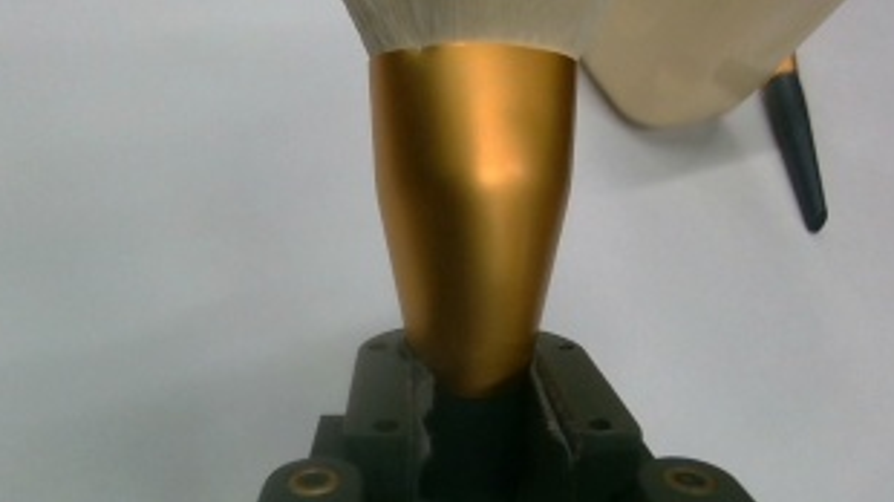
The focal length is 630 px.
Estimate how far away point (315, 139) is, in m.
0.223
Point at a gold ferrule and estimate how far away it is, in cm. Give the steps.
Location: (471, 99)
Opposite edges: (472, 44), (472, 396)
Apparent size = 396 - 44 = 352 px
Actual size ≈ 4.6 cm
Distance from the camera = focal length · actual size / apparent size = 630 · 4.6 / 352 = 8.2 cm
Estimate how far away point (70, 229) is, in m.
0.181
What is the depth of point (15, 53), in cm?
20.0
